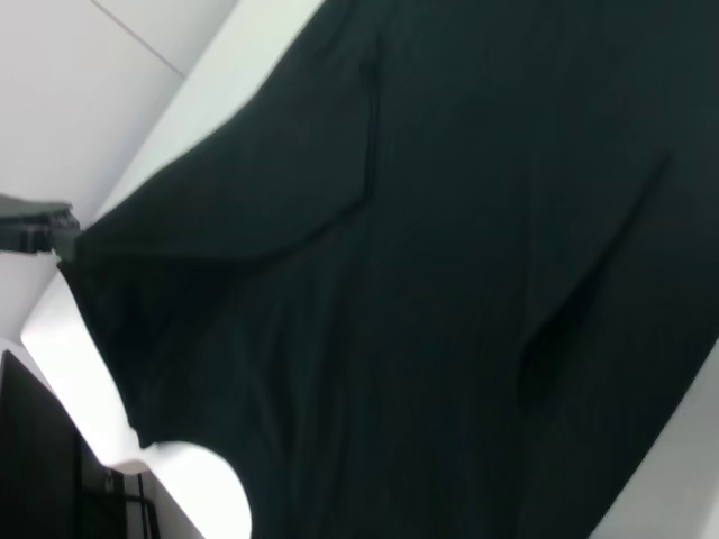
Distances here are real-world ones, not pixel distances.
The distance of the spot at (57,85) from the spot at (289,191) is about 492 mm.
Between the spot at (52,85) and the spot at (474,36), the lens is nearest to the spot at (474,36).
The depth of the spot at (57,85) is 834 mm.
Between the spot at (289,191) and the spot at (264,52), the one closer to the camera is the spot at (289,191).
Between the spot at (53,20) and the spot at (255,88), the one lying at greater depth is the spot at (53,20).
